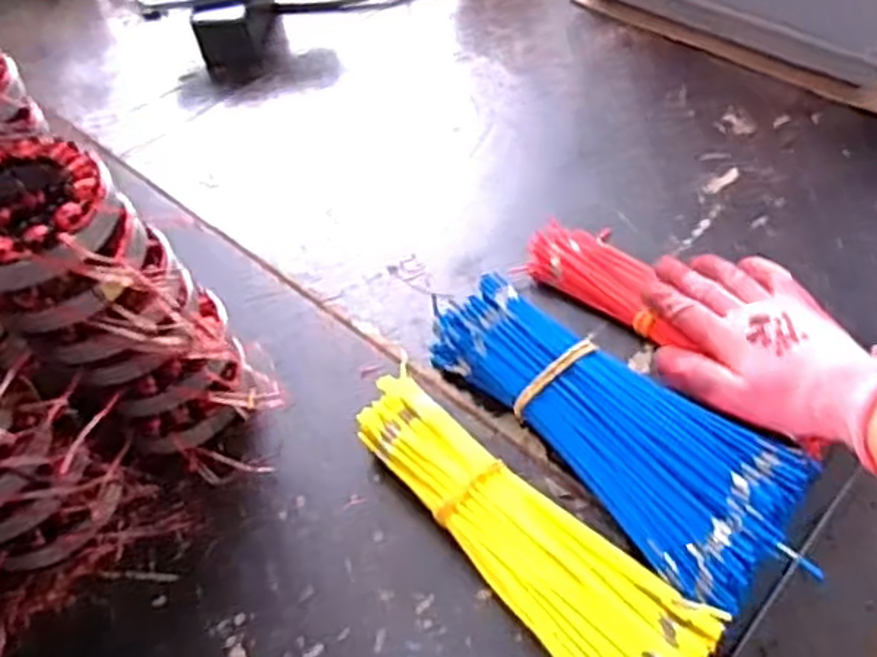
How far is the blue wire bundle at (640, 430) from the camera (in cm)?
52.1
